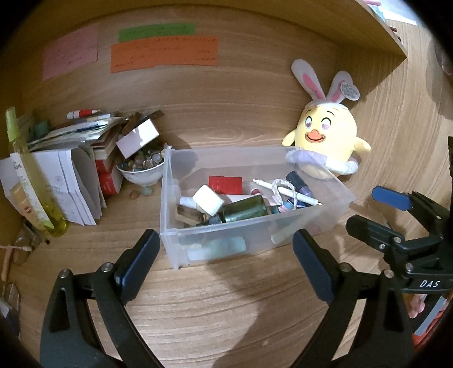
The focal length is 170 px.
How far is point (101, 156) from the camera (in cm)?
21.7
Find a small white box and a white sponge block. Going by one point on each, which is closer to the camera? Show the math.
Small white box: pixel (140, 136), depth ≈ 25.4 cm
White sponge block: pixel (206, 198), depth ≈ 21.4 cm
Comparison: 21.4 < 25.4
Closer: white sponge block
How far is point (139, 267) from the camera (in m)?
0.075
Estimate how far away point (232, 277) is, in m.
0.185
